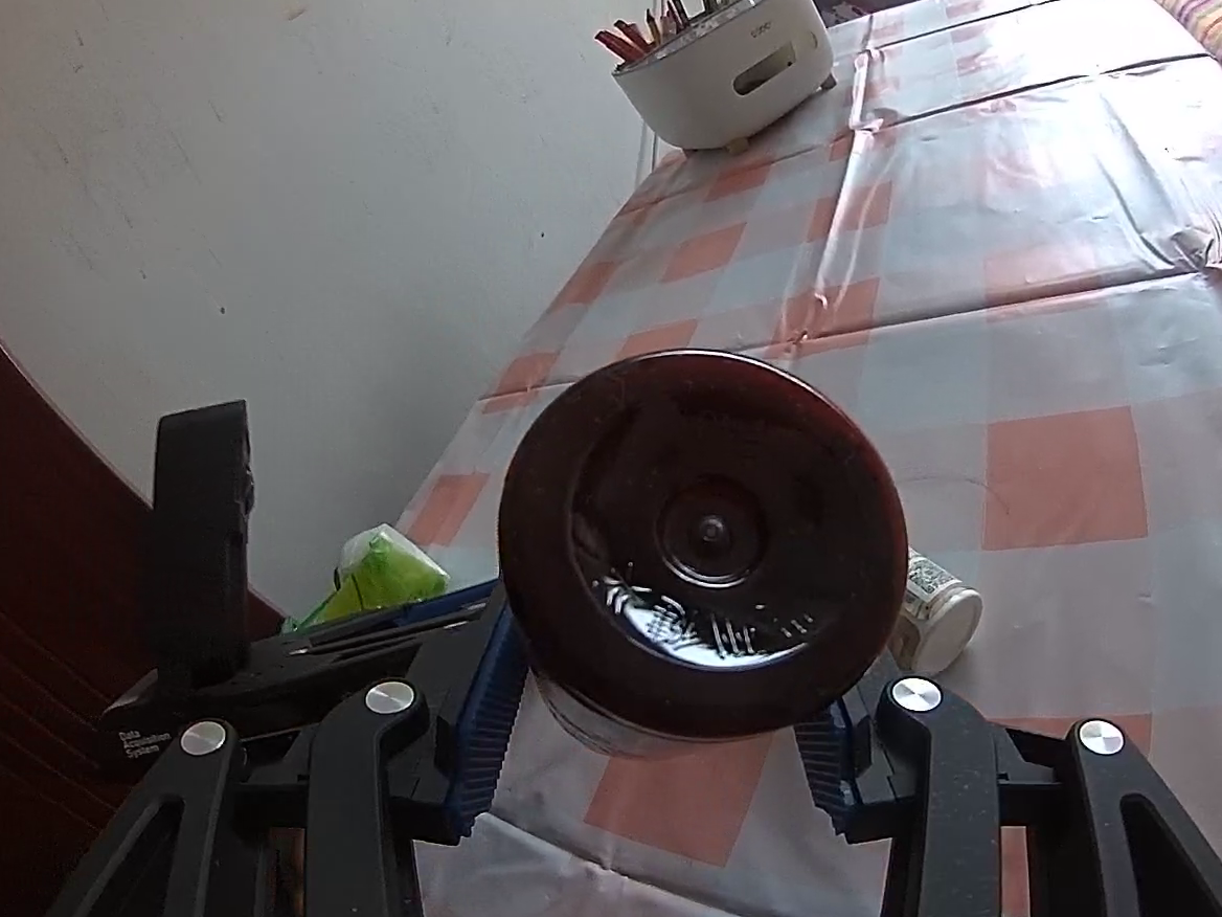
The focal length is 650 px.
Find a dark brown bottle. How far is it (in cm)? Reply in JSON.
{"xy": [705, 533], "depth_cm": 8.4}
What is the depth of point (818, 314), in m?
0.324
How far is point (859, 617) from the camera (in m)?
0.076
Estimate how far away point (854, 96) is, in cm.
52.1
